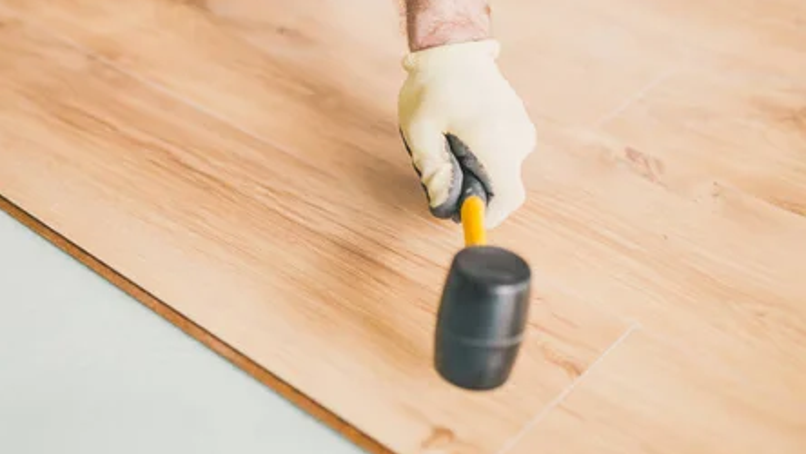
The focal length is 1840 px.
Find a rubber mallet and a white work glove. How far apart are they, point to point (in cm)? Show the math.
Rubber mallet: at (481, 304), depth ≈ 126.7 cm
White work glove: at (465, 128), depth ≈ 151.8 cm
Gap in the image plane ≈ 12.2 cm
Depth gap = 151.8 - 126.7 = 25.1 cm
Distance = sqrt(gap in the image plane^2 + depth gap^2) = sqrt(12.2^2 + 25.1^2) = 27.9 cm
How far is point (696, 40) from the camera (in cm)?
177.7
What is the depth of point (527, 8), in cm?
183.1
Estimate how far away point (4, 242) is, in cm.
147.7
